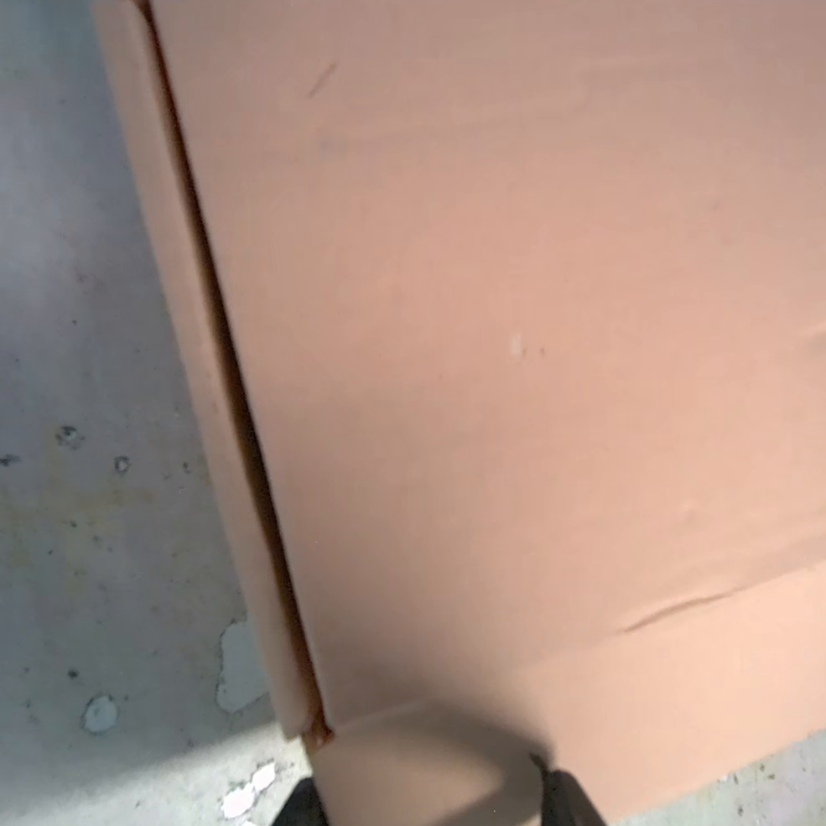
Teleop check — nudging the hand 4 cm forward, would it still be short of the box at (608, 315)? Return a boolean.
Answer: False
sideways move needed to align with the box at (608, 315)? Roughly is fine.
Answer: Right by 3 cm
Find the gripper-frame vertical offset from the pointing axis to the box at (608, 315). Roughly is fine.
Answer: Up by 7 cm
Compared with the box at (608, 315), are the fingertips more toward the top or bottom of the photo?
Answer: Bottom
